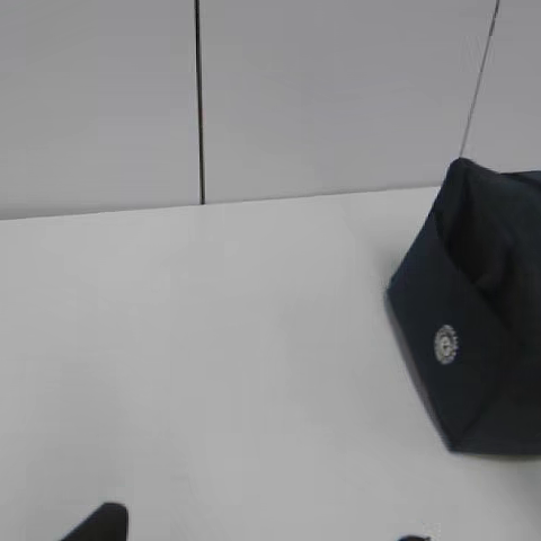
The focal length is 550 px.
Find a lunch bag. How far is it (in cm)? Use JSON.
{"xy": [500, 316], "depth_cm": 42.5}
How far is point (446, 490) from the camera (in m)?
0.446
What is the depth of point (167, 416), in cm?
50.8
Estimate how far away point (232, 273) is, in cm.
67.7
